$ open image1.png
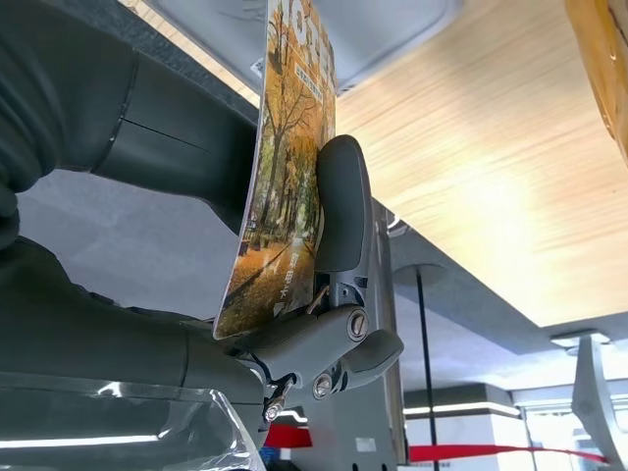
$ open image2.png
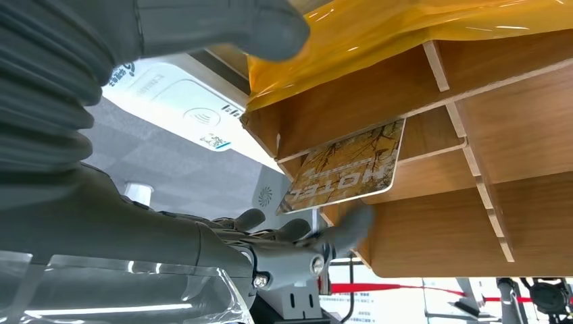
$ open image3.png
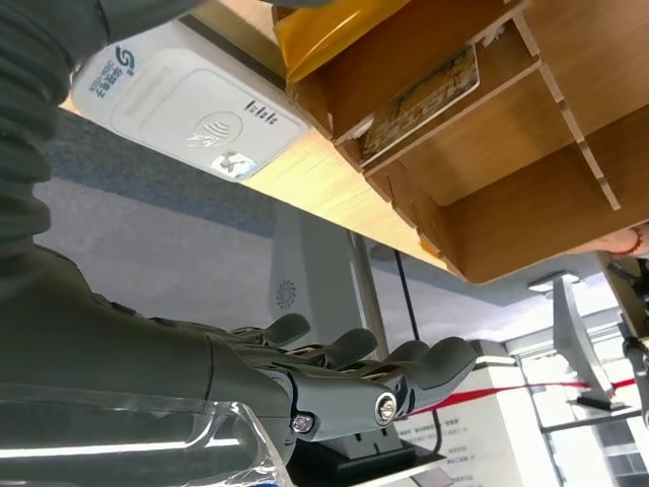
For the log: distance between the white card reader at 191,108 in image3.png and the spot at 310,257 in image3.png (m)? 1.100
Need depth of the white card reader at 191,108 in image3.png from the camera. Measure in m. 0.257
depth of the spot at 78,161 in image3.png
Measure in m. 1.514
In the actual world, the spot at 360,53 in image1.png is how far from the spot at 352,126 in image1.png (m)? 0.076
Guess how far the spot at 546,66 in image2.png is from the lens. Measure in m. 0.100
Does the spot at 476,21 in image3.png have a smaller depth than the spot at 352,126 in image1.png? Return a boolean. true
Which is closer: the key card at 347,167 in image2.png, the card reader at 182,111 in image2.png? key card
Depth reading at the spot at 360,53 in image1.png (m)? 0.156
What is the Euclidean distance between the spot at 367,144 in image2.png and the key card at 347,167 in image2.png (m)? 0.016
